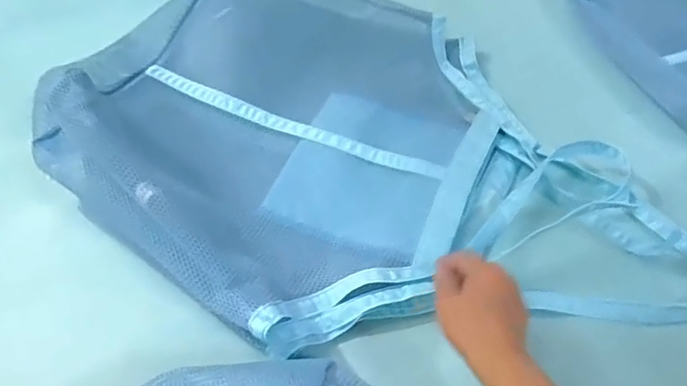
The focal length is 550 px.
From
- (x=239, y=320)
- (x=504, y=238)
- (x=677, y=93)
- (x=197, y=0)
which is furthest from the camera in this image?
(x=197, y=0)

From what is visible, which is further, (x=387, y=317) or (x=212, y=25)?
(x=212, y=25)

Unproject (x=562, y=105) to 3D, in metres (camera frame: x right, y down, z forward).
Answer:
(0.290, -0.115, 0.712)

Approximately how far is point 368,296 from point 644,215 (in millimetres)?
299

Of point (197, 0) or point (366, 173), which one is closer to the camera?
point (366, 173)

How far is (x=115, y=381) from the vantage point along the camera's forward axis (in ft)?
1.575

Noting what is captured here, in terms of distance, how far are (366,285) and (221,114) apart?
266mm

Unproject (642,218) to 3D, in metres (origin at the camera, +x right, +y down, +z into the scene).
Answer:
(0.310, 0.026, 0.546)

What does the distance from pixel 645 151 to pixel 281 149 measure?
0.430 meters

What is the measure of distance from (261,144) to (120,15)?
1.169ft

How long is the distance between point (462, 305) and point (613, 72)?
43.6 cm

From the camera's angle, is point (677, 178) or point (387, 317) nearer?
point (387, 317)

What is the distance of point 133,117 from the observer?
0.622 metres

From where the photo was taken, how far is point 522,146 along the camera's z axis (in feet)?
1.995

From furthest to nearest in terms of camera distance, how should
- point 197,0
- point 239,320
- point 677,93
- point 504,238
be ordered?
point 197,0, point 677,93, point 504,238, point 239,320

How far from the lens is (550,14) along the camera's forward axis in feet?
2.455

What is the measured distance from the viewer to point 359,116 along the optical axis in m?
0.651

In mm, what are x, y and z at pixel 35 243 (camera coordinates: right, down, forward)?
(-311, 53, 595)

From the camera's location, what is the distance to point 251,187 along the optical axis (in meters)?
0.577

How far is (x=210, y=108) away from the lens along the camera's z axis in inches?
25.20

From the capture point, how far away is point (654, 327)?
489 millimetres

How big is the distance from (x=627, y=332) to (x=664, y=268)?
0.295ft

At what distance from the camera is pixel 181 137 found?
0.611 metres
